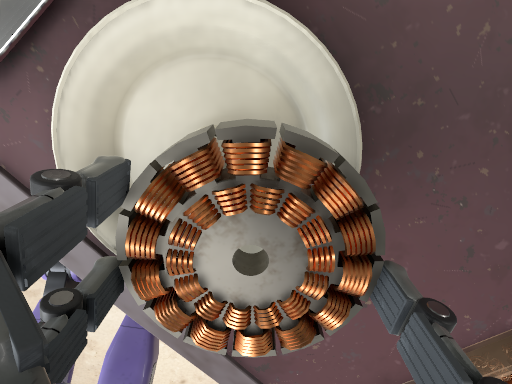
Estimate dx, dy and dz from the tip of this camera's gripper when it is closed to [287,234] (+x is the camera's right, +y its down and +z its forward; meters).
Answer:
(0.016, -0.012, -0.012)

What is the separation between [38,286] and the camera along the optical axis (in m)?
1.325

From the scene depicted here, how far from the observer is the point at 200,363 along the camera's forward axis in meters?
0.287

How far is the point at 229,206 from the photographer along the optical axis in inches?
5.08

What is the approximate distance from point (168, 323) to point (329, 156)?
0.380ft

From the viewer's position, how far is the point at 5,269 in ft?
0.197

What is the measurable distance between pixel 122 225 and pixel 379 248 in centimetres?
12.1

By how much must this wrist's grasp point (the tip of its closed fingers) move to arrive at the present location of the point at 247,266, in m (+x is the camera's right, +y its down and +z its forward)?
(-0.003, 0.007, 0.003)

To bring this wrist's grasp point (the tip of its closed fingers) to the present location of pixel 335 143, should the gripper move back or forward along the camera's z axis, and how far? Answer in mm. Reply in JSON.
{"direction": "forward", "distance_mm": 32}

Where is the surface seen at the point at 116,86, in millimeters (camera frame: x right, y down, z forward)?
(-86, -65, 182)

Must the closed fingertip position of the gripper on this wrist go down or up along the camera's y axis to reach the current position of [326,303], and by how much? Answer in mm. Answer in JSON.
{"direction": "down", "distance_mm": 25}

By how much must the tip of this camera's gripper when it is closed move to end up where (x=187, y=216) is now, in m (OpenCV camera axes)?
(-0.030, -0.020, -0.016)

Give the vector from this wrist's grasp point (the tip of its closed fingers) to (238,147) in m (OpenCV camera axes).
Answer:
(-0.006, -0.049, -0.031)

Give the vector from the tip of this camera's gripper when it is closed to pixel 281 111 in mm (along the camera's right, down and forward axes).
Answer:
(19, -85, 47)

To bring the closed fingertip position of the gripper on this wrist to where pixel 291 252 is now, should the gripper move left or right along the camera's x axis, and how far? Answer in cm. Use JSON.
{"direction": "right", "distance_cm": 1.9}

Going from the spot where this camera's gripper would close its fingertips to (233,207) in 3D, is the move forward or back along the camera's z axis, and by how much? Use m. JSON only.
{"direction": "back", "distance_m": 0.022}

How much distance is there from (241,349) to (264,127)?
4.71 inches

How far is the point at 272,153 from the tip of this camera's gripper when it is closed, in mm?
84

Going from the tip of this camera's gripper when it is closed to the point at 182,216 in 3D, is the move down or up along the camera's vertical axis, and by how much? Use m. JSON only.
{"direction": "up", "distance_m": 0.020}

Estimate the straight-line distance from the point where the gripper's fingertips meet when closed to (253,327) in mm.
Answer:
43
